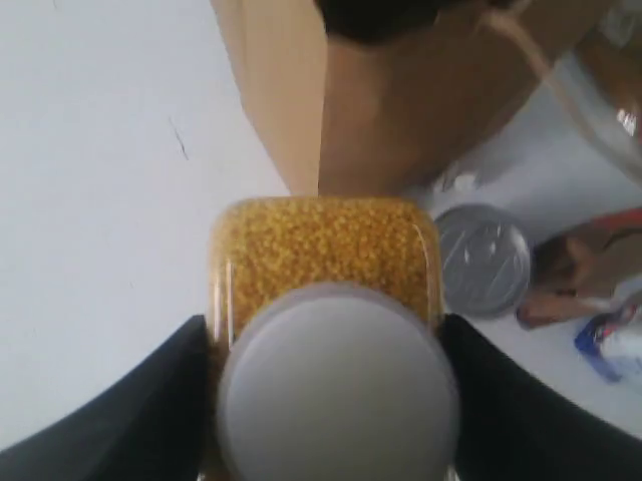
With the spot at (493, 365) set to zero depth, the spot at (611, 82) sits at 38 cm.
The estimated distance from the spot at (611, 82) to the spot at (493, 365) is 48 cm.
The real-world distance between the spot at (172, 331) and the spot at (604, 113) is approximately 45 cm.
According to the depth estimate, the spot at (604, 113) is 48 cm from the camera.
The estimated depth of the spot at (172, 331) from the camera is 43 cm.
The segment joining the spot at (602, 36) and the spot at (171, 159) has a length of 42 cm.
